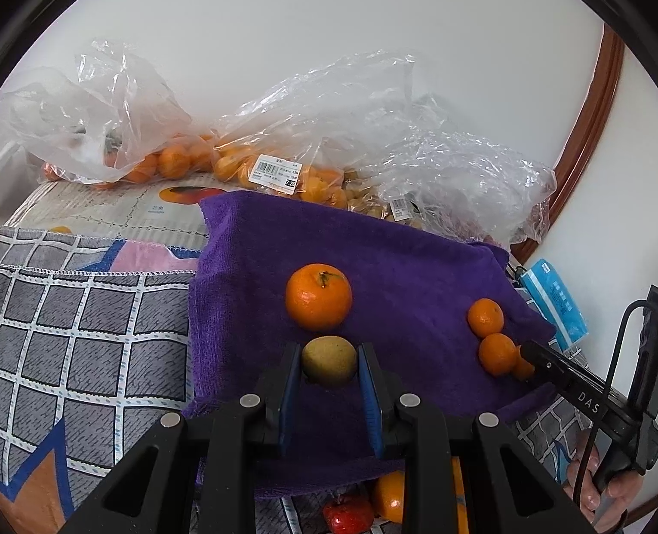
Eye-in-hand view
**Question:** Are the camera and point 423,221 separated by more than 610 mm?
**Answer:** no

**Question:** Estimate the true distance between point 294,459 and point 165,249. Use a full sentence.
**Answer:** Point 165,249 lies at a distance from point 294,459 of about 169 mm.

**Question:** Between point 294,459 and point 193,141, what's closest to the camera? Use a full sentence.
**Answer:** For point 294,459 versus point 193,141, closer to the camera is point 294,459.

